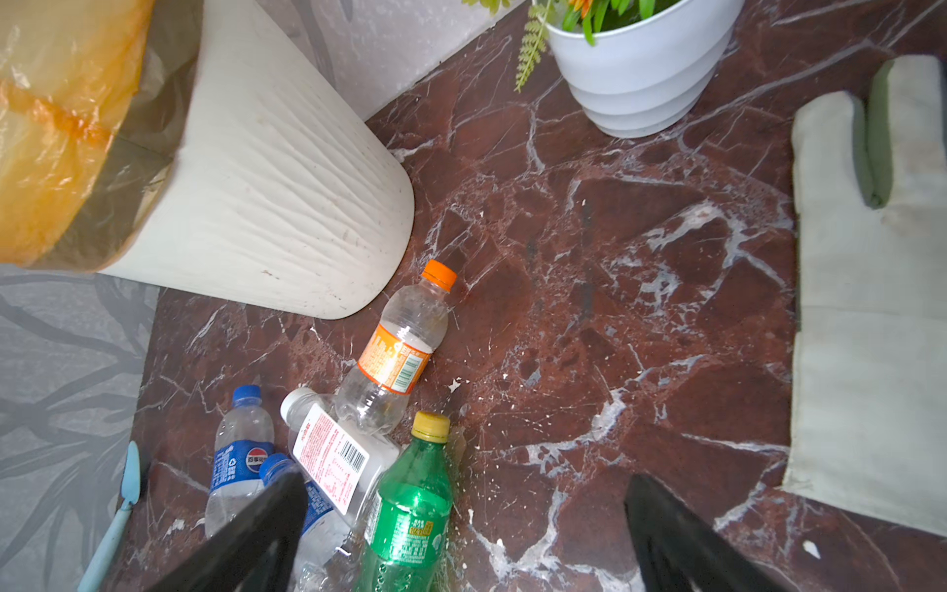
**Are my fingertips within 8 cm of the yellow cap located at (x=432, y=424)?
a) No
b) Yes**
a)

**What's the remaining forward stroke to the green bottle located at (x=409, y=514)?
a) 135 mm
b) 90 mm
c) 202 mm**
b)

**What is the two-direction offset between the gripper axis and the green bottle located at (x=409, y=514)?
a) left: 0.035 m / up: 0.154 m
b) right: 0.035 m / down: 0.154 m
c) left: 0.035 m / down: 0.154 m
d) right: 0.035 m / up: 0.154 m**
c)

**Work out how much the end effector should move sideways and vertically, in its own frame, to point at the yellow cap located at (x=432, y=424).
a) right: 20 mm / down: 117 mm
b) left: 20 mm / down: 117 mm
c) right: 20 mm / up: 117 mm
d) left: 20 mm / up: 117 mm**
b)

